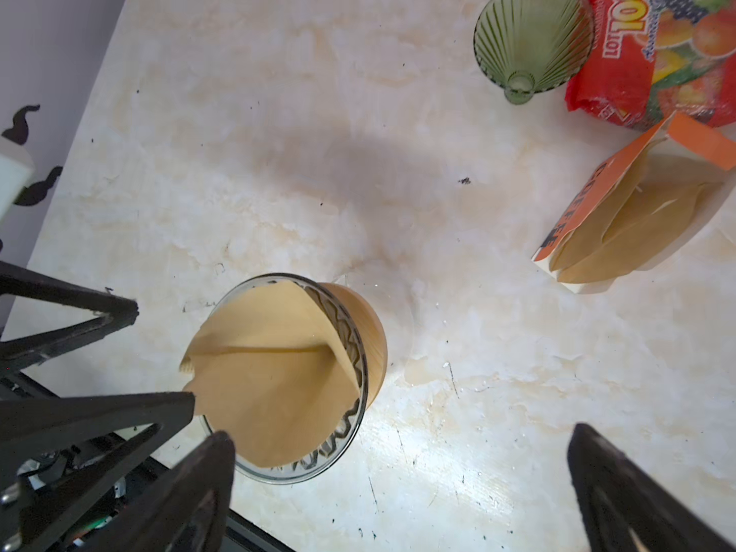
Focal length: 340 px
### The red candy bag at pixel (x=689, y=42): how far in front of the fingers, along the direction the hand points?
(A) 0.381 m (B) 0.260 m
B

### What horizontal-and-vertical displacement aligns the gripper with the red candy bag at pixel (x=689, y=42)?
(A) 0.243 m left / 0.106 m down (B) 0.243 m right / 0.106 m down (C) 0.243 m left / 0.106 m up (D) 0.243 m right / 0.106 m up
D

